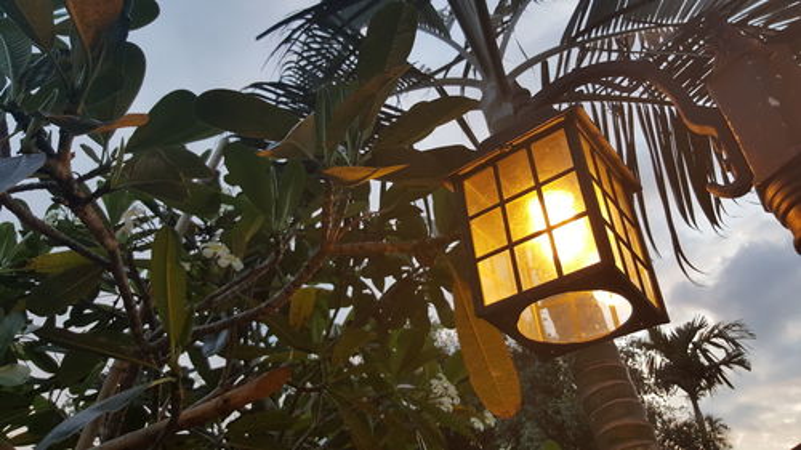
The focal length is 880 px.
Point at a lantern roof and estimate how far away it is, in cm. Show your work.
Location: (540, 124)
Endpoints: (484, 140), (615, 151)
Size in pixels = √((615 - 484)² + (151 - 140)²) = 131 px
Actual size ≈ 17.5 cm
Distance from the camera = focal length · actual size / size in pixels = 880 · 17.5 / 131 = 117.6 cm
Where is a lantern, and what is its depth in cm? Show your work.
Location: (558, 236)
Endpoints: (519, 127), (593, 341)
Size in pixels = √((593 - 519)² + (341 - 127)²) = 226 px
Actual size ≈ 29.0 cm
Distance from the camera = focal length · actual size / size in pixels = 880 · 29.0 / 226 = 112.9 cm
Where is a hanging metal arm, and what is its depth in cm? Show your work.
Location: (681, 104)
Endpoints: (575, 69), (752, 173)
Size in pixels = √((752 - 575)² + (173 - 69)²) = 205 px
Actual size ≈ 30.8 cm
Distance from the camera = focal length · actual size / size in pixels = 880 · 30.8 / 205 = 132.2 cm
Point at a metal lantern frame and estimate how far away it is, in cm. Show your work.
Location: (598, 226)
Endpoints: (531, 114), (604, 338)
Size in pixels = √((604 - 531)² + (338 - 114)²) = 236 px
Actual size ≈ 29.5 cm
Distance from the camera = focal length · actual size / size in pixels = 880 · 29.5 / 236 = 110.0 cm
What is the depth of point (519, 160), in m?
1.17
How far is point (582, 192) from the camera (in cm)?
108.1
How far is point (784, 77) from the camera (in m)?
1.22
